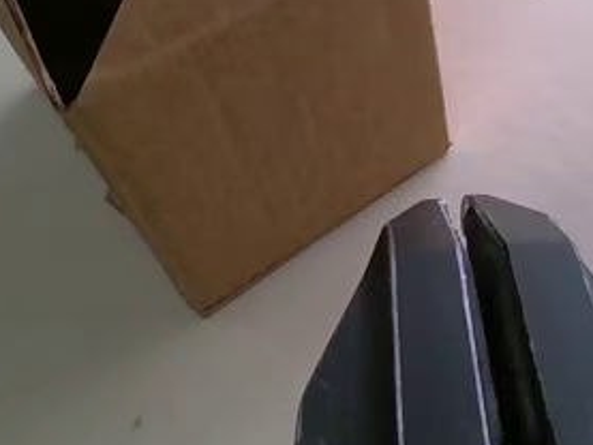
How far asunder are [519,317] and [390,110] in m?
0.108

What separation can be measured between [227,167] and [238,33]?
0.090ft

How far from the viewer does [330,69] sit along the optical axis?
0.514 ft

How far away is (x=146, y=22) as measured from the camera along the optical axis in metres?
0.138

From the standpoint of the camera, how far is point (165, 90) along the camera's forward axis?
0.142m

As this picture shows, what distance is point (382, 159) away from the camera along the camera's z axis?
17.9cm

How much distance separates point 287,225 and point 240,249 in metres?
0.011

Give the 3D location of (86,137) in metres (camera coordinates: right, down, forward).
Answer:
(-0.034, -0.014, 0.141)

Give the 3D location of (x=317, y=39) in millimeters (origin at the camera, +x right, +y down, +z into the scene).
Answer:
(4, -33, 151)

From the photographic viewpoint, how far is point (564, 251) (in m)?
0.076

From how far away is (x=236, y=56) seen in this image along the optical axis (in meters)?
0.144

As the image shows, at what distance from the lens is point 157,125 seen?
5.72 inches

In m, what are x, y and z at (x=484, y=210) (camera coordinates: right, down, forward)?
(0.019, -0.001, 0.085)

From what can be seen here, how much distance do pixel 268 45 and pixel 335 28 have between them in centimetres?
1.4

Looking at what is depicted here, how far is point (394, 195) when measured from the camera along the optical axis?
187 millimetres

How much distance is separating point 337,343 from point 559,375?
1.9cm

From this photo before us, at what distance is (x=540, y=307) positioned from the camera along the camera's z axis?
6.9 centimetres
